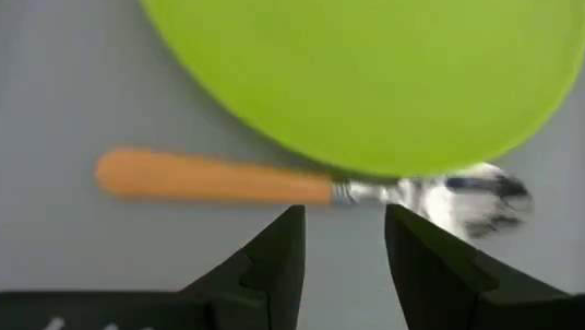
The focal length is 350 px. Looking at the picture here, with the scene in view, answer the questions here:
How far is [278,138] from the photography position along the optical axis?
14.8 centimetres

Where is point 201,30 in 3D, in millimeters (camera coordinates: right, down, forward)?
(-39, -58, 152)

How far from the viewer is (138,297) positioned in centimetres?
3.6

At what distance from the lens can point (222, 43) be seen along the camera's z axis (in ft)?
0.505

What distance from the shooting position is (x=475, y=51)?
0.587 feet

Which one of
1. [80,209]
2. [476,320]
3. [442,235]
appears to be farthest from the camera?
[80,209]

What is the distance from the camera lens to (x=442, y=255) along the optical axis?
69mm

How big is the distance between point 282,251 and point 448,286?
0.033m

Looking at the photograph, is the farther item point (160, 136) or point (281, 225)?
point (160, 136)

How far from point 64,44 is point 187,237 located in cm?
10.0

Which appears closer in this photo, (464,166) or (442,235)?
(442,235)

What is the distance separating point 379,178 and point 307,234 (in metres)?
0.045

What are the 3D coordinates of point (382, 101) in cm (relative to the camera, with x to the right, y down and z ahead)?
(4.3, -3.0, 16.4)

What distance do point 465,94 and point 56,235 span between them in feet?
0.639

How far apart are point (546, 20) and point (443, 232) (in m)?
0.176

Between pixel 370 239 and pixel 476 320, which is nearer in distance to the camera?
pixel 476 320

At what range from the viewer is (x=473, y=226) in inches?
7.09

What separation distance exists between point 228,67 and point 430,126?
0.097 meters

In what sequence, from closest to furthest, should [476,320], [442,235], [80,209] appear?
[476,320]
[442,235]
[80,209]

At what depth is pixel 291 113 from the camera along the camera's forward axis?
15.4 centimetres

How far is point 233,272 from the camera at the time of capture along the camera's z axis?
0.065m

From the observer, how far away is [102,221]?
0.492 feet

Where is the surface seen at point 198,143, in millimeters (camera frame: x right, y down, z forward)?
(-42, -10, 161)
